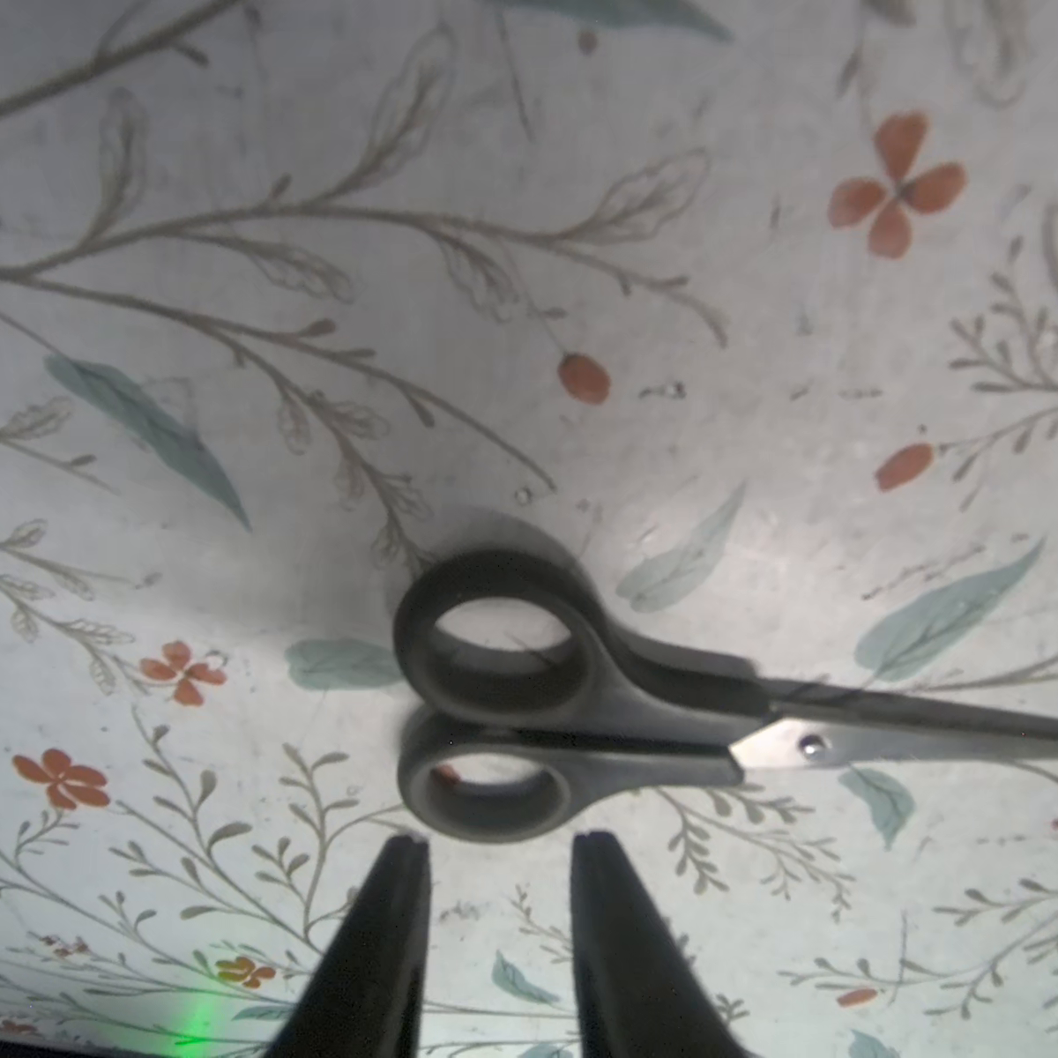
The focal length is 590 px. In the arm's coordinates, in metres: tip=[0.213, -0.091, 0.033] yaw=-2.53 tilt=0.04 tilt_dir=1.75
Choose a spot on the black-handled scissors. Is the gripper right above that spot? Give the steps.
Black-handled scissors: at (607, 718)
Where the gripper would land: (494, 759)
Error right in the picture ~ 0.020 m
Error up in the picture ~ 0.009 m
Picture right, in the arm's axes = (cos(yaw), sin(yaw)) = (cos(-2.53), sin(-2.53)) = (-0.819, -0.574)
Picture up, in the arm's axes = (-sin(yaw), cos(yaw)) = (0.574, -0.819)
Move = error right * picture right + error up * picture up = 0.020 * (-0.819, -0.574) + 0.009 * (0.574, -0.819) = (-0.011, -0.019) m
New position = tip + move = (0.213, -0.091) + (-0.011, -0.019) = (0.202, -0.110) m
Length of the move = sqrt((-0.011)**2 + (-0.019)**2) = 0.022 m
Lined up (within 0.02 m)? 0.022 >= 0.02, so no
